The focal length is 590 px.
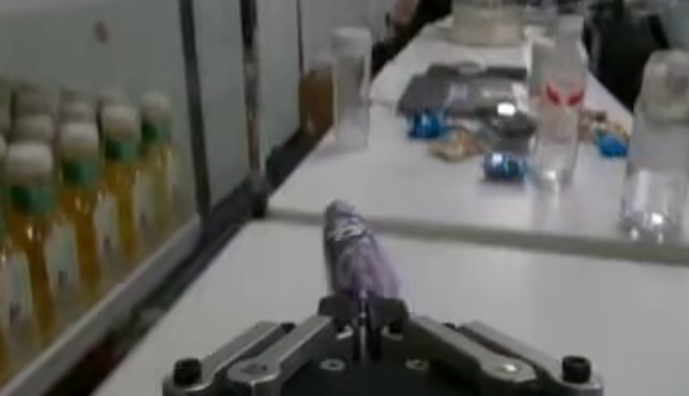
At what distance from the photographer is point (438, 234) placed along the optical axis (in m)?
0.736

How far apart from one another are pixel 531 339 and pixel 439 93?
2.924ft

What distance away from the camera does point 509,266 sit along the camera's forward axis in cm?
62.4

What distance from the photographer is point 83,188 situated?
0.626 m

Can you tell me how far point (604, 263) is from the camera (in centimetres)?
62.4

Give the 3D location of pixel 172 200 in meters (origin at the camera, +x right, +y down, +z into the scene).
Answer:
(-0.232, 0.003, 0.783)

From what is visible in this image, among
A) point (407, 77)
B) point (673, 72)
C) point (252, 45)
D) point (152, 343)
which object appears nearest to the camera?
point (152, 343)

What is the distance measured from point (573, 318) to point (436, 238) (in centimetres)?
22.6

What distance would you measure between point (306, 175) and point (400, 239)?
25.7cm

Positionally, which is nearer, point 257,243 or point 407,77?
point 257,243

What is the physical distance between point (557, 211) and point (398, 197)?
8.09 inches

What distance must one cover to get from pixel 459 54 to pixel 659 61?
1.353 metres

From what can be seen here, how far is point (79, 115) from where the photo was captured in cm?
68.0

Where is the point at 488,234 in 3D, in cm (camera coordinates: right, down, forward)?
(17.4, 4.3, 72.2)

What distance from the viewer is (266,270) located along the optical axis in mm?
624

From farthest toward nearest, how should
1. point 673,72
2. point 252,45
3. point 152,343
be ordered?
point 252,45 > point 673,72 > point 152,343

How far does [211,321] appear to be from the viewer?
21.40 inches

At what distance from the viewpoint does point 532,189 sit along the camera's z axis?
82.6cm

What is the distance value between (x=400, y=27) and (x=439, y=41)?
8.988ft

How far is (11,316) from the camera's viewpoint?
20.31 inches

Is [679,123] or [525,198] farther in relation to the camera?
[525,198]

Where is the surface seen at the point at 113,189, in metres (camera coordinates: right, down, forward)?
(-0.267, -0.010, 0.669)
